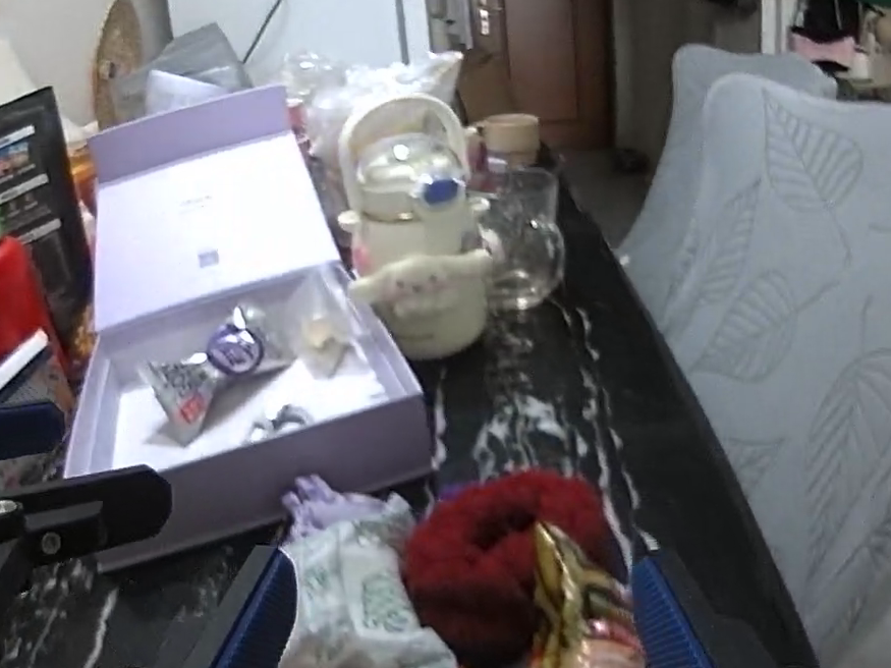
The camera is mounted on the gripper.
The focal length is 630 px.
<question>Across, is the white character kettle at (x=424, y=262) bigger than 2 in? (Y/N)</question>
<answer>Y</answer>
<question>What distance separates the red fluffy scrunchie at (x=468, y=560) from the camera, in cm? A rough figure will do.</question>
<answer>26 cm</answer>
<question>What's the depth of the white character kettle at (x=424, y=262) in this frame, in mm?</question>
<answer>417 mm</answer>
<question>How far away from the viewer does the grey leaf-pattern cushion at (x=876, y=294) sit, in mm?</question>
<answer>380 mm</answer>
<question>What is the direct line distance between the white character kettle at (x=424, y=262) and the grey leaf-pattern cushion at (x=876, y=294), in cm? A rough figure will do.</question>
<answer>33 cm</answer>
